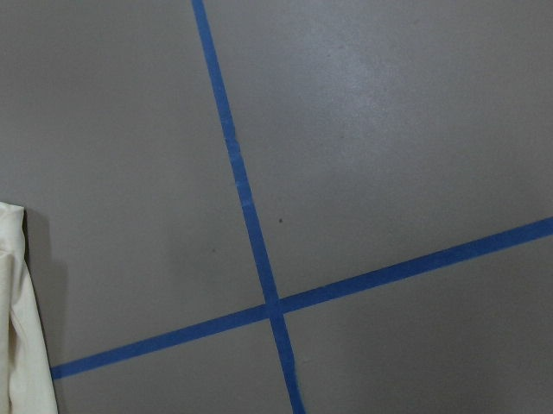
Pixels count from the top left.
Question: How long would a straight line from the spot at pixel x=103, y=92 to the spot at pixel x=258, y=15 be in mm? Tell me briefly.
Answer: The distance is about 152 mm.

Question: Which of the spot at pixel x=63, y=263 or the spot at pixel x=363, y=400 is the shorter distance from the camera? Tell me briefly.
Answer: The spot at pixel x=363, y=400 is closest.

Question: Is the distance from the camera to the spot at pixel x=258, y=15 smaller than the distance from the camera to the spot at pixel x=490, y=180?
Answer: No.

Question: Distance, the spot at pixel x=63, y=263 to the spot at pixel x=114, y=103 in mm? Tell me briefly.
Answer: Around 143 mm, point to point.

